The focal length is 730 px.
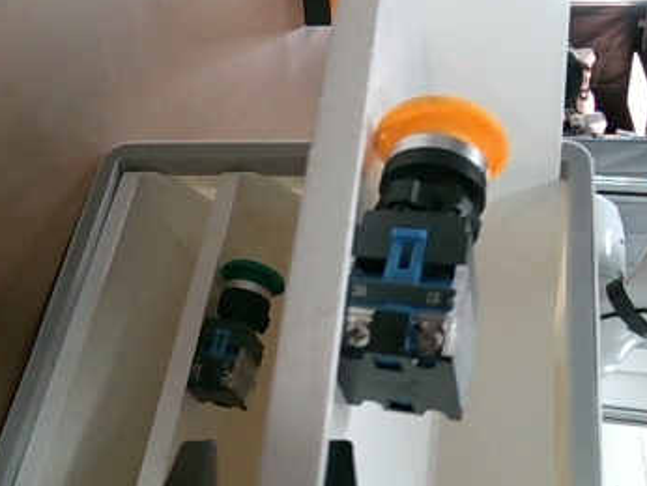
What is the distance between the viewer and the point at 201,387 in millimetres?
382

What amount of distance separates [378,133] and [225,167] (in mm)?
239

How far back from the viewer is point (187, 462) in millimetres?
152

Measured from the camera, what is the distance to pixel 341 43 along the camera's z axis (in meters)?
0.19

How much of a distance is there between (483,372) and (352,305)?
0.644 ft

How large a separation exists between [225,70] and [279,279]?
277mm

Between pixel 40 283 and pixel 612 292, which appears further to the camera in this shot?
pixel 612 292

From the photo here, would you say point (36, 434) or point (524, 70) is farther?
point (36, 434)

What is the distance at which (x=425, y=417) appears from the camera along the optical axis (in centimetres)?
33.0

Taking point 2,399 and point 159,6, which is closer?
point 2,399

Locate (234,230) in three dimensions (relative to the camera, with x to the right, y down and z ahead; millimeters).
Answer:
(-53, -7, 429)

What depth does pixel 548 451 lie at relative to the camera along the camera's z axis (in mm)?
330

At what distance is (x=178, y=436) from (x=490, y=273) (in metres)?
0.18

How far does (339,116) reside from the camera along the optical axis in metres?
0.17

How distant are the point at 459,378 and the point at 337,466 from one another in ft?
0.13

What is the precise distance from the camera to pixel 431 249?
0.18m

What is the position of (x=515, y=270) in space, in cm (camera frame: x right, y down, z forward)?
(9.7, 1.3, 36.9)

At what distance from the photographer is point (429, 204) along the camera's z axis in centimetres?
18.9

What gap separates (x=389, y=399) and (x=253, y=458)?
0.21 meters

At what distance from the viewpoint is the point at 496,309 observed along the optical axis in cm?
36.3

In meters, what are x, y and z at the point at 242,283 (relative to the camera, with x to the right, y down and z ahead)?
(-0.046, 0.022, 0.412)

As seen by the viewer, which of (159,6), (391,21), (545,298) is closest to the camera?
(391,21)

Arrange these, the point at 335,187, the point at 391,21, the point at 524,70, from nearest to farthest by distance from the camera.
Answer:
the point at 335,187
the point at 391,21
the point at 524,70
